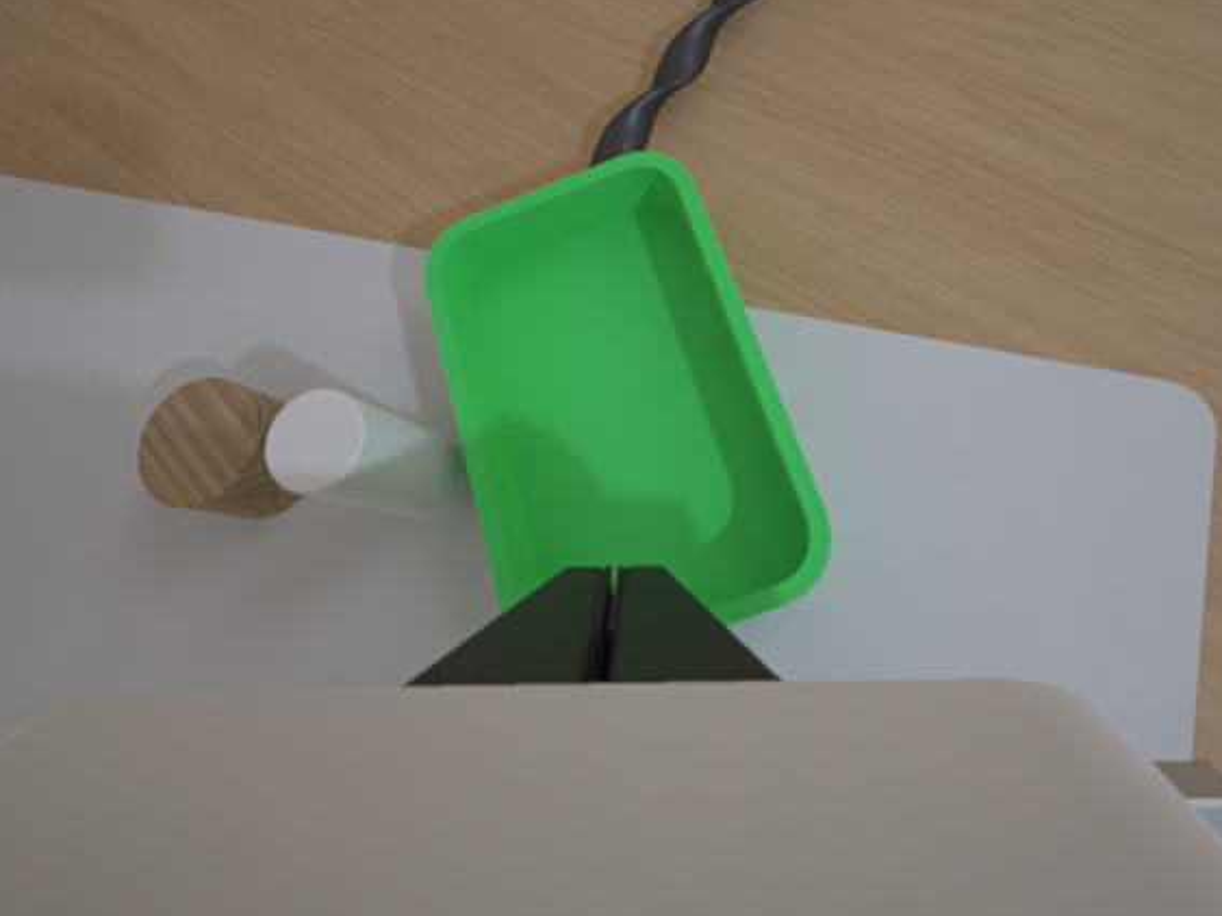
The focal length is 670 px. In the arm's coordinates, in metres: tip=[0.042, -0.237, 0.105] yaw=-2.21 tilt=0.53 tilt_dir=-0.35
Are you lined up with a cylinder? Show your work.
Cylinder: at (365, 456)
Going straight down, the gripper lands at: (651, 606)
Gap right in the image ≈ -0.046 m
Gap up in the image ≈ 0.028 m
Image right, in the arm's axes = (cos(yaw), sin(yaw)) = (cos(-2.21), sin(-2.21)) = (-0.597, -0.803)
Image up, in the arm's axes = (-sin(yaw), cos(yaw)) = (0.803, -0.597)
Move = gap right × image right + gap up × image up = -0.046 × (-0.597, -0.803) + 0.028 × (0.803, -0.597) = (0.050, 0.020) m
Goal = tip + move = (0.042, -0.237) + (0.050, 0.020) = (0.092, -0.217) m
Distance to move = √(0.050² + 0.020²) = 0.054 m
Lined up (within 0.02 m)? 0.054 ≥ 0.02, so no
